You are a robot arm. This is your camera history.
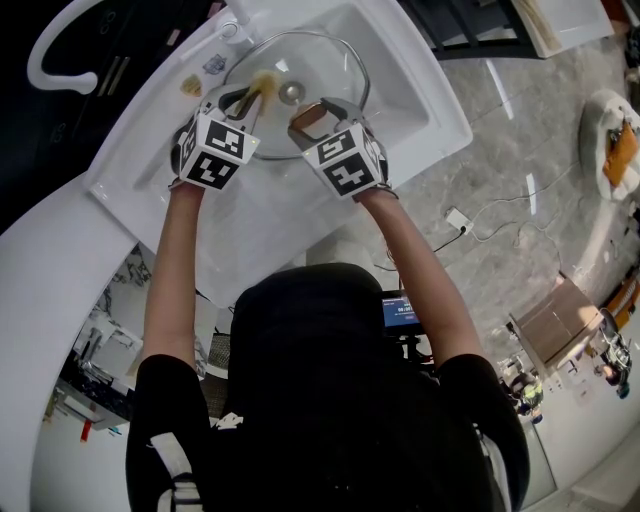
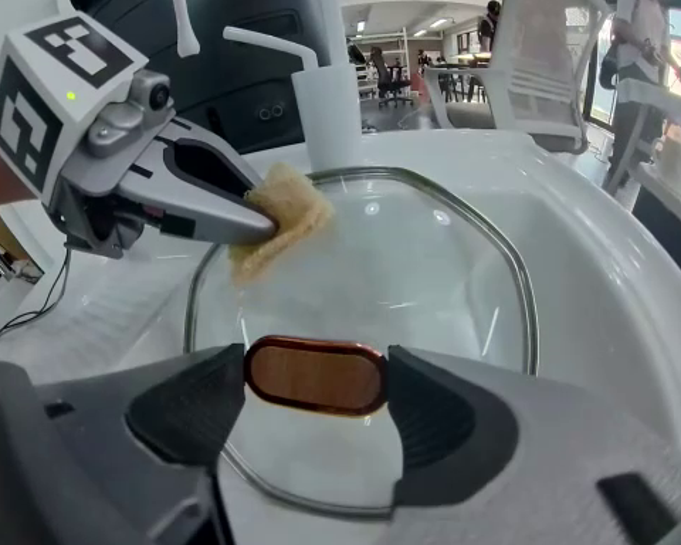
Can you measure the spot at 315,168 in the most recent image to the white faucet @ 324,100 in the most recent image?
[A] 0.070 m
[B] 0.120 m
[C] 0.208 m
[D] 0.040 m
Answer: [A] 0.070 m
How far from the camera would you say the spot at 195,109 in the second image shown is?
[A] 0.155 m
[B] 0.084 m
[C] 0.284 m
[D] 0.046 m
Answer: [C] 0.284 m
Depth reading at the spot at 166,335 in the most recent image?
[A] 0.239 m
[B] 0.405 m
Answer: [A] 0.239 m
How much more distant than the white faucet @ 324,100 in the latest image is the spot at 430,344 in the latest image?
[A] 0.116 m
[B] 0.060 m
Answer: [A] 0.116 m
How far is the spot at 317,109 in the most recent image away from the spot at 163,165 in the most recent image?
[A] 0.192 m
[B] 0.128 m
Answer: [B] 0.128 m
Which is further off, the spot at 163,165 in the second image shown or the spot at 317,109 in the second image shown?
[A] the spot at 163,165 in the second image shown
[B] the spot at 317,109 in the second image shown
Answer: [B] the spot at 317,109 in the second image shown
